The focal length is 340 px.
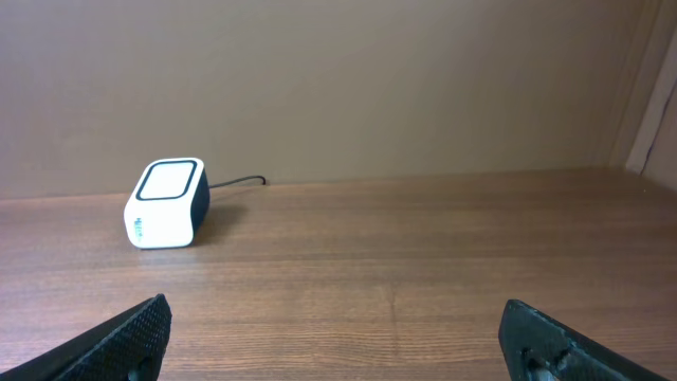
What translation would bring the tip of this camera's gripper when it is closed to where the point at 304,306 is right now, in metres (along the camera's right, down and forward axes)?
(-0.032, 0.087, 0.262)

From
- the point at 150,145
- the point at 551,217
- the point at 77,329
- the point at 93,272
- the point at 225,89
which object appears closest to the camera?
the point at 77,329

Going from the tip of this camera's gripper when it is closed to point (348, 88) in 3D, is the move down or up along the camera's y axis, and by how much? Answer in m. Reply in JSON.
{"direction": "up", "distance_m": 0.203}

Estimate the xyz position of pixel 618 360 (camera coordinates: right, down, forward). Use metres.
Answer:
(0.052, 0.031, 0.062)

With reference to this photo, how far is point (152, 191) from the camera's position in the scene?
47.4 centimetres

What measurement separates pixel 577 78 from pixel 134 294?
72.7 cm

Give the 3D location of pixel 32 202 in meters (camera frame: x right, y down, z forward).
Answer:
(-0.560, 0.025, 0.628)

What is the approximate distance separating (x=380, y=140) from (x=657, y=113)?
0.472 metres

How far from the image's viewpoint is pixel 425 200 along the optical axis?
0.554 meters

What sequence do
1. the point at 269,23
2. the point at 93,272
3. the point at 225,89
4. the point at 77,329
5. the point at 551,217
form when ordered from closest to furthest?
the point at 77,329
the point at 93,272
the point at 551,217
the point at 269,23
the point at 225,89

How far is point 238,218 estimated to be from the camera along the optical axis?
536mm

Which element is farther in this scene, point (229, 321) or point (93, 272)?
point (93, 272)

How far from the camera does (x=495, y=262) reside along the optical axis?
1.324 feet

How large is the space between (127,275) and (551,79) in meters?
0.700

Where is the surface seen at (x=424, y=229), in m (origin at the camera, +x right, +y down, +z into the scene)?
(0.124, 0.056, 0.479)

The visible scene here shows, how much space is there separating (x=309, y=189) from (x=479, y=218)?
285 millimetres

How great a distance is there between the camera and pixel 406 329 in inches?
12.71

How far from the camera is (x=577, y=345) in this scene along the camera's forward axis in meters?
0.067

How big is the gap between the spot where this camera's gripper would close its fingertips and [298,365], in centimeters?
23.2

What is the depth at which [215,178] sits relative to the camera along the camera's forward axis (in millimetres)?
642

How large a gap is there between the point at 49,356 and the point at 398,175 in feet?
1.997

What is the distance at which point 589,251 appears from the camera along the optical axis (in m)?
0.414

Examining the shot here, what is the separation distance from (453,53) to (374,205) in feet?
0.906

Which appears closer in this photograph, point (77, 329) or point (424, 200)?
point (77, 329)

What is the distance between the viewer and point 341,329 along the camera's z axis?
32.7 centimetres

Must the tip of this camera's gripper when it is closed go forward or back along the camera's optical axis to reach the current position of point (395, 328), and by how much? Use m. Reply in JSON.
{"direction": "forward", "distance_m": 0.230}

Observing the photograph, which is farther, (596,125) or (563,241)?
(596,125)
